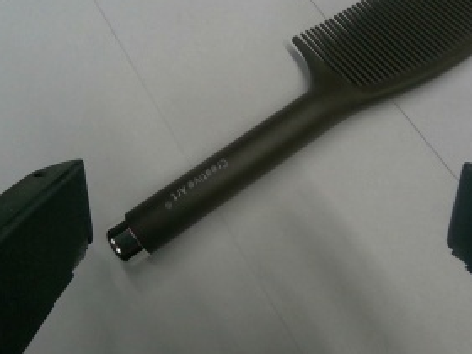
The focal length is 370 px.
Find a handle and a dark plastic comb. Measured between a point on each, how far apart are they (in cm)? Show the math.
Handle: at (172, 209), depth ≈ 13.9 cm
Dark plastic comb: at (403, 34), depth ≈ 16.5 cm
Gap in the image plane ≈ 12.5 cm
Depth gap = 16.5 - 13.9 = 2.6 cm
Total distance = √(gap in the image plane² + depth gap²) = √(12.5² + 2.6²) = 12.8 cm
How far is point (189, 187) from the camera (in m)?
0.14
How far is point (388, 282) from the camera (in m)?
0.14
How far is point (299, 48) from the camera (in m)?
0.17
